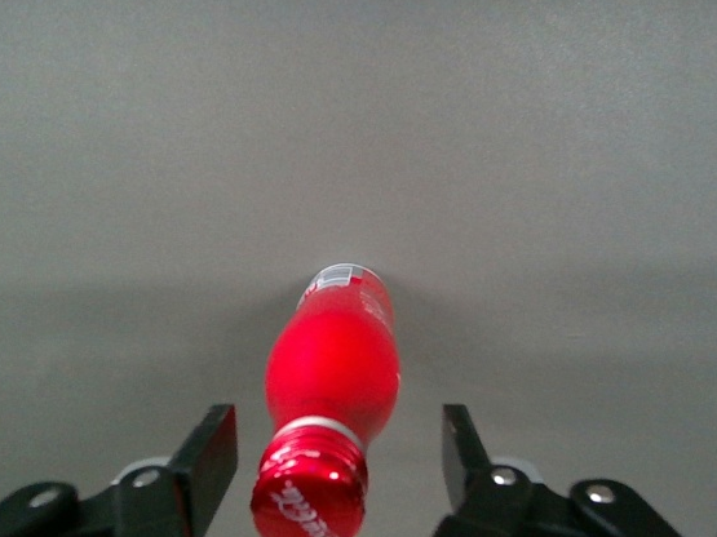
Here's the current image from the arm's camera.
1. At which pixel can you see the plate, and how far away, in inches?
I don't see a plate.
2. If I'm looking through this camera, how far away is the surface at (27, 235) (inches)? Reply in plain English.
Maybe 11.3 inches.
